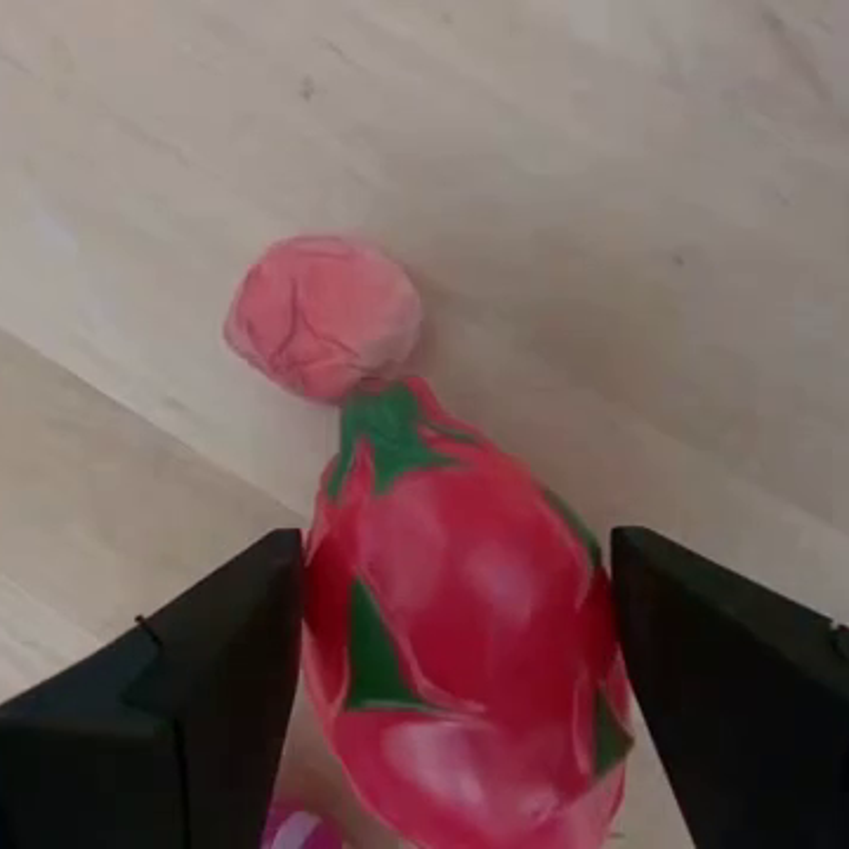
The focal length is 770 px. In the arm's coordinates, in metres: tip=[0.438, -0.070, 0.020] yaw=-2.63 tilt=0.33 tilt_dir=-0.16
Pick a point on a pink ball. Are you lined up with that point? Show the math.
Pink ball: pixel (324, 317)
Spot straight below the gripper: (456, 559)
Offset right in the picture ≈ -0.021 m
Offset up in the picture ≈ 0.035 m
Picture right, in the arm's axes = (cos(yaw), sin(yaw)) = (cos(-2.63), sin(-2.63)) = (-0.872, -0.490)
Picture up, in the arm's axes = (-sin(yaw), cos(yaw)) = (0.490, -0.872)
Move = offset right × picture right + offset up × picture up = -0.021 × (-0.872, -0.490) + 0.035 × (0.490, -0.872) = (0.035, -0.020) m
New position = tip + move = (0.438, -0.070) + (0.035, -0.020) = (0.473, -0.090) m
Length of the move = √(0.035² + (-0.020)²) = 0.040 m
Lined up (within 0.02 m)? 0.040 ≥ 0.02, so no
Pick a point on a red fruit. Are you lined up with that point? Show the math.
Red fruit: pixel (465, 675)
Spot straight below the gripper: (456, 559)
Offset right in the picture ≈ 0.004 m
Offset up in the picture ≈ -0.007 m
Picture right, in the arm's axes = (cos(yaw), sin(yaw)) = (cos(-2.63), sin(-2.63)) = (-0.872, -0.490)
Picture up, in the arm's axes = (-sin(yaw), cos(yaw)) = (0.490, -0.872)
Move = offset right × picture right + offset up × picture up = 0.004 × (-0.872, -0.490) + (-0.007) × (0.490, -0.872) = (-0.007, 0.004) m
New position = tip + move = (0.438, -0.070) + (-0.007, 0.004) = (0.431, -0.066) m
Length of the move = √((-0.007)² + 0.004²) = 0.008 m
Lined up (within 0.02 m)? 0.008 < 0.02, so yes
